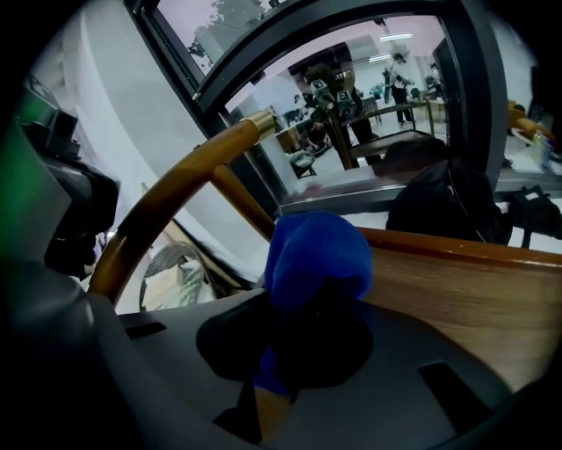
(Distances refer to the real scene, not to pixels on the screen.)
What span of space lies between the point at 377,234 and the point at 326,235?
0.171ft

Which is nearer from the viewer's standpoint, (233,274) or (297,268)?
(297,268)

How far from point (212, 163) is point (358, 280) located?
135 mm

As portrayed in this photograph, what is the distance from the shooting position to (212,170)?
0.094 m

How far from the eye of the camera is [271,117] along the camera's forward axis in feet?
0.394

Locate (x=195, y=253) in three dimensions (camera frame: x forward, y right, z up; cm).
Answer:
(51.1, -40.1, -13.0)

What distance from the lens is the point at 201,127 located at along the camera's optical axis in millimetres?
395

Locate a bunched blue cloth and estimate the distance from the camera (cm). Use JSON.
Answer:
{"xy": [316, 255], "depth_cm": 7.9}

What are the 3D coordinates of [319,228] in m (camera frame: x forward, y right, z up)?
(0.089, 0.022, -0.003)

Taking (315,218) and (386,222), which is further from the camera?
(386,222)

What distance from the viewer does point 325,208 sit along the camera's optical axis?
55.8 centimetres

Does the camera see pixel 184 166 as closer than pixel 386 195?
Yes

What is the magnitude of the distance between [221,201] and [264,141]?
18.01 inches

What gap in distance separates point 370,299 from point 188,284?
0.665 meters

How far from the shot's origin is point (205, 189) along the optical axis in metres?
0.448

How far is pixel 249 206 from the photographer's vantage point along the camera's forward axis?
0.406 ft

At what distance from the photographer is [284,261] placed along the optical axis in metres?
0.084

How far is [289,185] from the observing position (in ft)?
2.860
